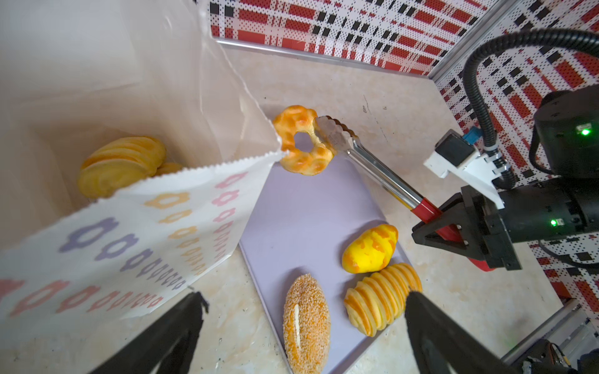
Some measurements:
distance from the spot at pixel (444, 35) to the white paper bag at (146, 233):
898 millimeters
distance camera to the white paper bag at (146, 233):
85 millimeters
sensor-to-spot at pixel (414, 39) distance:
655 millimeters
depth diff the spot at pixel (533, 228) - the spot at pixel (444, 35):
-447 millimeters
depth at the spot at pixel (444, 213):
276 millimeters
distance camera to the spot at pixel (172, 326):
74 millimeters
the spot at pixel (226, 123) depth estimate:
116 millimeters
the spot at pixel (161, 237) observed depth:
97 millimeters
